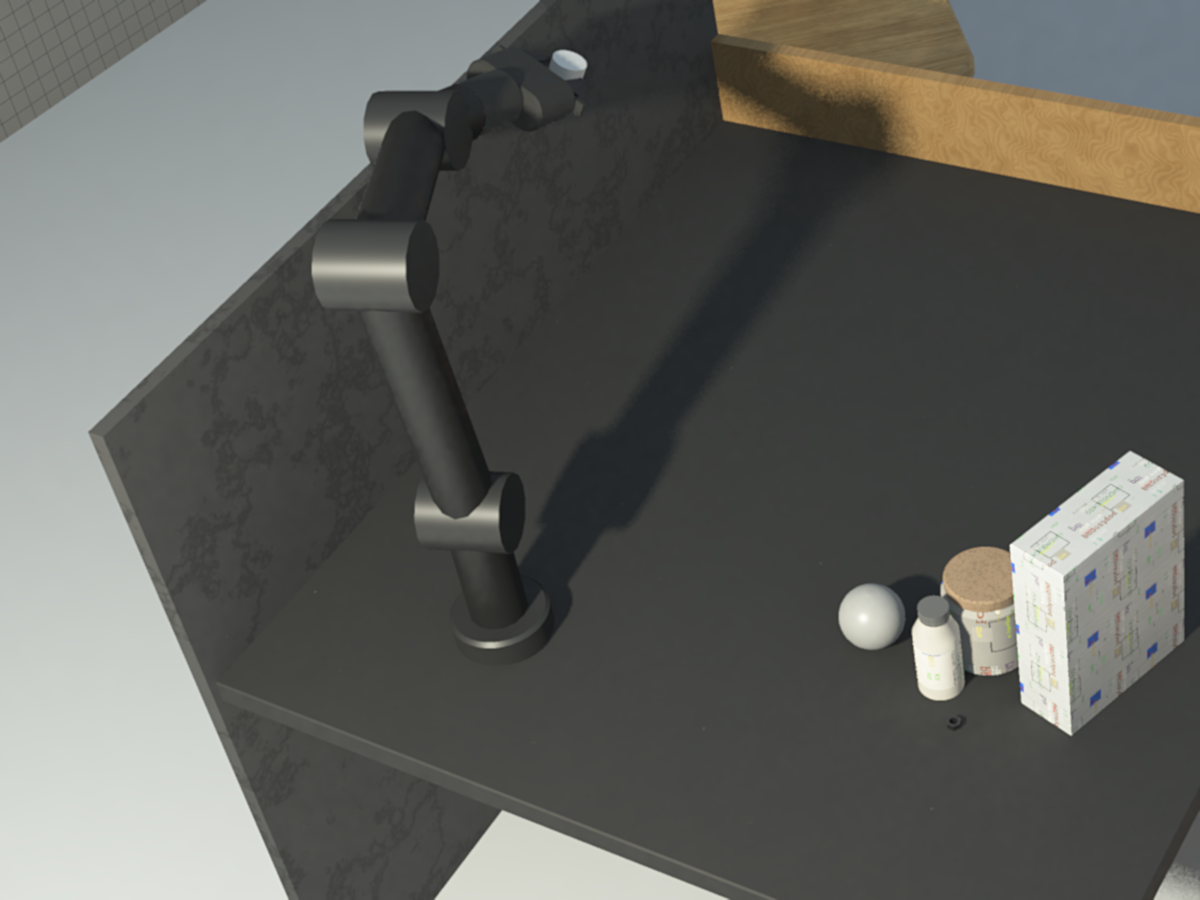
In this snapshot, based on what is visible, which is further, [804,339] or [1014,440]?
[804,339]

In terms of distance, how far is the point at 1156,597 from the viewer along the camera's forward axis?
2.152 metres

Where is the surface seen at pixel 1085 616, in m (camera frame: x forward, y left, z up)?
(2.079, -0.448, -0.154)

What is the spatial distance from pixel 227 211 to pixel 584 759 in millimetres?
2213

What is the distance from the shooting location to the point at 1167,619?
86.05 inches

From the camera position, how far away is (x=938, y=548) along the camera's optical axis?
2382mm

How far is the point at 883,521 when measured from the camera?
2.427 m

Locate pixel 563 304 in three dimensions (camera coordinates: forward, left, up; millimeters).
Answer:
(2813, 46, 182)

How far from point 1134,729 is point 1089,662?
9.0 cm

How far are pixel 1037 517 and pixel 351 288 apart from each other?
32.17 inches

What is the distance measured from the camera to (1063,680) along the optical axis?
83.40 inches

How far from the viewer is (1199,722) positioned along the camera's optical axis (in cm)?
214.9

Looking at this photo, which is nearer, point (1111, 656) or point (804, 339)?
point (1111, 656)

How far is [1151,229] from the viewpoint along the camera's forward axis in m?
2.722

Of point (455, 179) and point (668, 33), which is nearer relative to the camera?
point (455, 179)

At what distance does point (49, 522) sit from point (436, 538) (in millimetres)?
1537

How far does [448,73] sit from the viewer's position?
4446 mm
